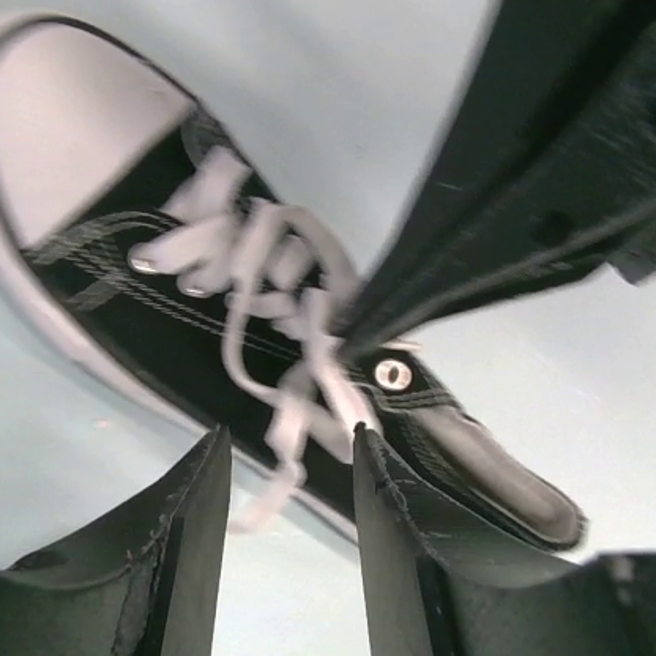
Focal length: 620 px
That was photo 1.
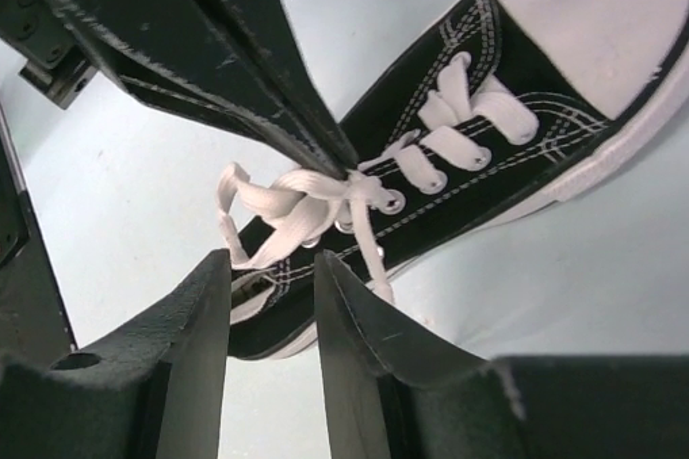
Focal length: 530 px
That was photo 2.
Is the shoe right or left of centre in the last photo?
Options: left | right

right

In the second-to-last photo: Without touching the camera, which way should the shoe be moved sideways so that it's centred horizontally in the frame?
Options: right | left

right

